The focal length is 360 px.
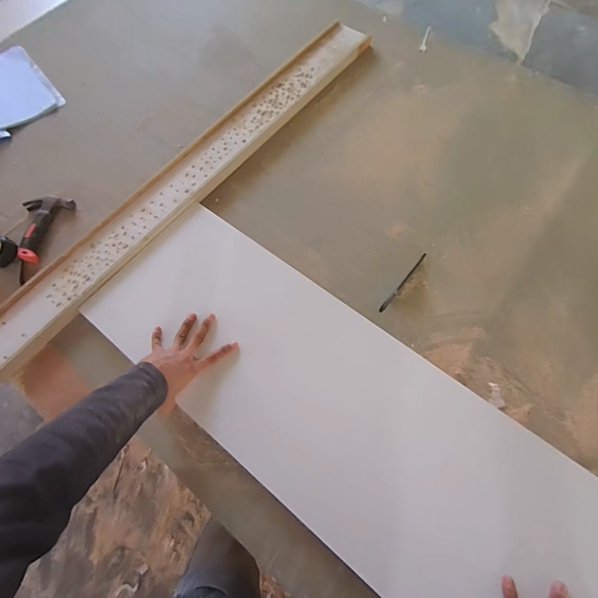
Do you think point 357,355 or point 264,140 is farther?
point 264,140

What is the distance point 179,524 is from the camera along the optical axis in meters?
1.175

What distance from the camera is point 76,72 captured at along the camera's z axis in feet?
2.952

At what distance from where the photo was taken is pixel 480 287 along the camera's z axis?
2.343 ft

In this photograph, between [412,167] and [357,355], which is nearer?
[357,355]

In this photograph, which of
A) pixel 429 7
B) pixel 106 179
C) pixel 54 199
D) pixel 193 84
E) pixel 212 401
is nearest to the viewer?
pixel 212 401

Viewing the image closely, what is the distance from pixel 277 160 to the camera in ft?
2.703

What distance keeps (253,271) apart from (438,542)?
0.514 meters

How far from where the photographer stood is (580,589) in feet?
1.702

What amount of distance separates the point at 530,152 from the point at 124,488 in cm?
153.9

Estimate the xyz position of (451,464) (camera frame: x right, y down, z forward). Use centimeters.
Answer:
(22.4, 24.8, 56.7)

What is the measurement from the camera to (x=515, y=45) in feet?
6.839

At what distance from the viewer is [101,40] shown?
3.046 feet

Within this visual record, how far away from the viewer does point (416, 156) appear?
2.704ft

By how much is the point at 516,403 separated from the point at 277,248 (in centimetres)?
49.1

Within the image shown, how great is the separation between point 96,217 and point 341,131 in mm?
592

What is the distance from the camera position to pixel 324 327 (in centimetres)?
62.7

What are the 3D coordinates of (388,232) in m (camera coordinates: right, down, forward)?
(0.174, -0.133, 0.750)

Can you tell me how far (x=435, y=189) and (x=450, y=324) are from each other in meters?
0.293

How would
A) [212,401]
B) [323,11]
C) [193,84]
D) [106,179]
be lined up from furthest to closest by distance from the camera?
[323,11]
[193,84]
[106,179]
[212,401]

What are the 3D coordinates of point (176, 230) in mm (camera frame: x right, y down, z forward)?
(-254, -138, 721)

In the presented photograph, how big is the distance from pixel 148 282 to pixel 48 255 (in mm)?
238

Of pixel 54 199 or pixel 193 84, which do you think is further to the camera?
pixel 193 84
